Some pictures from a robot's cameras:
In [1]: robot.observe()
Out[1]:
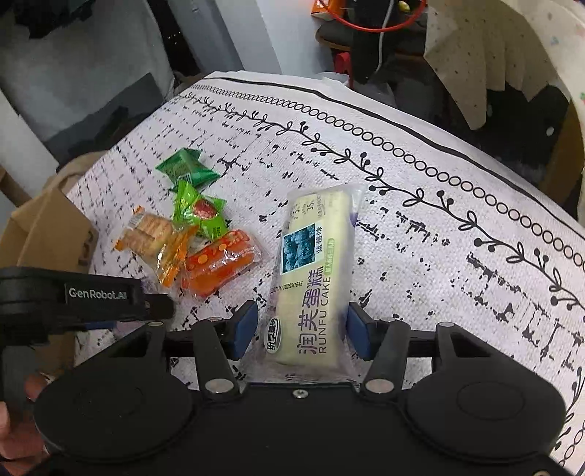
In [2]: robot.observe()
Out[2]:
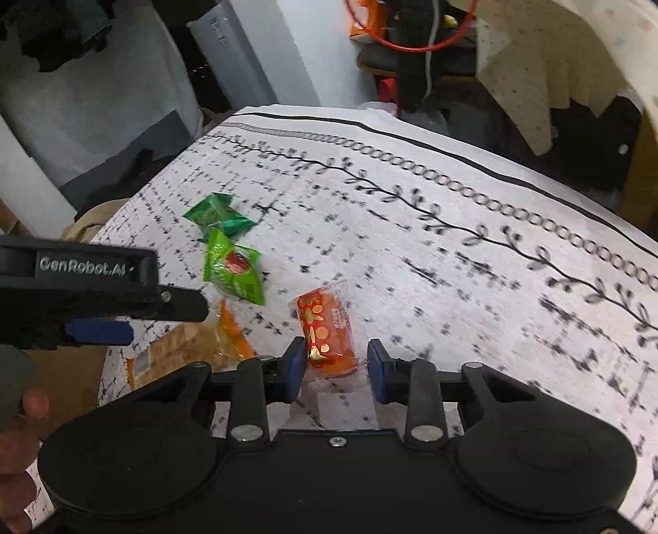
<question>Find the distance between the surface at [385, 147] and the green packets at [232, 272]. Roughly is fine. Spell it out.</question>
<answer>Sixteen centimetres</answer>
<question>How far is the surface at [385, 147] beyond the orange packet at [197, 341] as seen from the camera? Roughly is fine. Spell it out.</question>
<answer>Nine centimetres</answer>
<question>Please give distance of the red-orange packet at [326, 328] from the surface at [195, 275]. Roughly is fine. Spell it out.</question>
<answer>Fifteen centimetres</answer>
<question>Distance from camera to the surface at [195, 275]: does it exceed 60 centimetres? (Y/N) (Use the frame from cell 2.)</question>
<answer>N</answer>
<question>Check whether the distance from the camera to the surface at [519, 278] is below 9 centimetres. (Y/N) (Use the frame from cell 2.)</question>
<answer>N</answer>
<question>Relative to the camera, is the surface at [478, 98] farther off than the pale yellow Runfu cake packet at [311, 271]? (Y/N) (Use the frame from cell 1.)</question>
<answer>Y</answer>
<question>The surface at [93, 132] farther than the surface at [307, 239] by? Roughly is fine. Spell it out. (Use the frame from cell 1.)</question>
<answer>One hundred six centimetres</answer>
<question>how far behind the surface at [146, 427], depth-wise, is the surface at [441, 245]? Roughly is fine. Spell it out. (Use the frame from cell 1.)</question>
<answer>Twelve centimetres</answer>
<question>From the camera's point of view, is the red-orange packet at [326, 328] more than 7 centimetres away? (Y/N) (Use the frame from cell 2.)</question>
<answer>Y</answer>
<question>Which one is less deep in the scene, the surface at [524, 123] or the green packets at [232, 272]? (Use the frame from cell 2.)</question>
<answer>The green packets at [232, 272]</answer>
